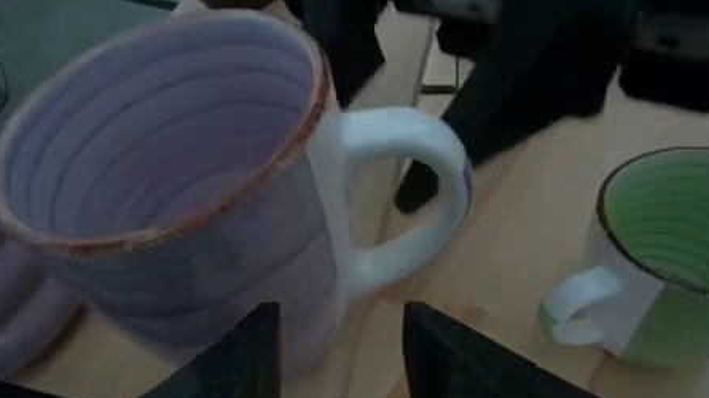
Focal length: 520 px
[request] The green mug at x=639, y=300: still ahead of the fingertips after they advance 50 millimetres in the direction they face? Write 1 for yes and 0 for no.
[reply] 1
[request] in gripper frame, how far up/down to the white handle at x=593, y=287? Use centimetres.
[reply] The up/down offset of the white handle at x=593, y=287 from the tool axis, in the gripper frame, is 4.7 centimetres down.
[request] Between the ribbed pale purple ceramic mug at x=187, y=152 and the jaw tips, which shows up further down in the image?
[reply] In the image, the jaw tips appear further down.
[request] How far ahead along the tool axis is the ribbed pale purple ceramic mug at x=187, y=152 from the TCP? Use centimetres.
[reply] 6.3 centimetres in the pointing direction.
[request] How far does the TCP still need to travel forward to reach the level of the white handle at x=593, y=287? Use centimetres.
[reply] About 12.0 centimetres.
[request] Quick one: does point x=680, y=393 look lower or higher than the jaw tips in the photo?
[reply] In the photo, point x=680, y=393 appears lower than the jaw tips.
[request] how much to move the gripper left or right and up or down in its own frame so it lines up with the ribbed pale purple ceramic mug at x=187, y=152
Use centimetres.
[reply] You'd move 4.6 centimetres to the left and 2.6 centimetres up.
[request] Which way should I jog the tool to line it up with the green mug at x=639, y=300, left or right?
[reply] Confirmed: right.
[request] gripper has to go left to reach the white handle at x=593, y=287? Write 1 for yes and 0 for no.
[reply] 0
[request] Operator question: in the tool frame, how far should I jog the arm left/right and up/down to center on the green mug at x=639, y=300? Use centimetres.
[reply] The sideways and vertical offset from the gripper's axis to the green mug at x=639, y=300 is 14.2 centimetres to the right and 4.9 centimetres down.
